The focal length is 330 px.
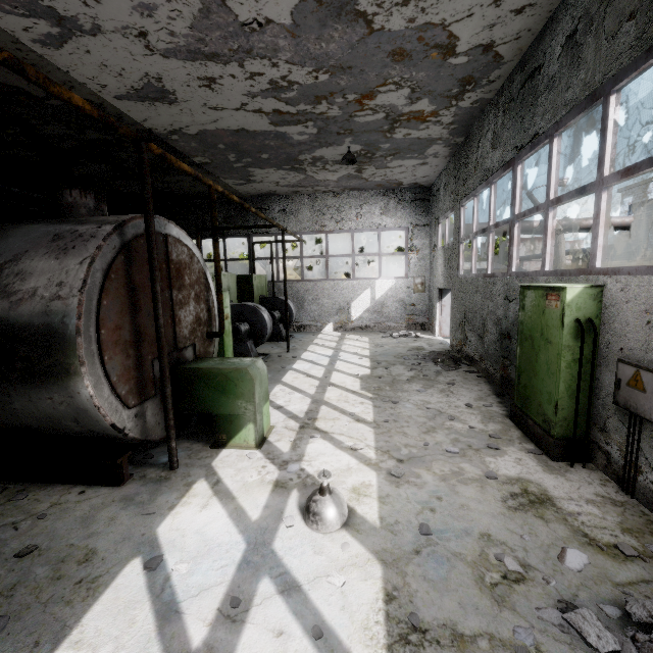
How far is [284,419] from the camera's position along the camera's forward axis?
6305 mm

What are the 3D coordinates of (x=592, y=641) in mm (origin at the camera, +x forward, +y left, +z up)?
(2328, -1895, -2244)

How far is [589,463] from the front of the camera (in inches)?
180

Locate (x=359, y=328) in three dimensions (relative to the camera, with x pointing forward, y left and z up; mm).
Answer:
(16812, -1708, -79)

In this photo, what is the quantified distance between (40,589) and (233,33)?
7.94 m

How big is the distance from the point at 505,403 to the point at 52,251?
8.06 meters

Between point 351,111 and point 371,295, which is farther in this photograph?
point 371,295

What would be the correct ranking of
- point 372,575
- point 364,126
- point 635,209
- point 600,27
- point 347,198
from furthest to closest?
point 635,209, point 347,198, point 364,126, point 600,27, point 372,575

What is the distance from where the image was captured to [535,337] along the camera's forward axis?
514cm

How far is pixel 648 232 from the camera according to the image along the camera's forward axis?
3416cm

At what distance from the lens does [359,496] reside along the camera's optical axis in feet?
13.2

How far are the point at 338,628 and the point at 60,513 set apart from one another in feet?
11.5

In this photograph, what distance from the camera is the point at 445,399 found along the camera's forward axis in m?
7.12

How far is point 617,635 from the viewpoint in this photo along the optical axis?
7.84ft

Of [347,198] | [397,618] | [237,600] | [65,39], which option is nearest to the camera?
[397,618]

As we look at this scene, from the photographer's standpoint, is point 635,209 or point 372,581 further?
point 635,209

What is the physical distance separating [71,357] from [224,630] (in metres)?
3.17

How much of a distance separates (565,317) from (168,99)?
9.19 m

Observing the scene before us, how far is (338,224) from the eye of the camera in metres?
16.2

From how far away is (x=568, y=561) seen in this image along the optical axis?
119 inches

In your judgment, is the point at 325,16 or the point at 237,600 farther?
the point at 325,16

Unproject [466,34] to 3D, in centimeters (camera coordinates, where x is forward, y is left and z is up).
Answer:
(581, -250, 520)

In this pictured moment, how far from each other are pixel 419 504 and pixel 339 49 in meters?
7.67
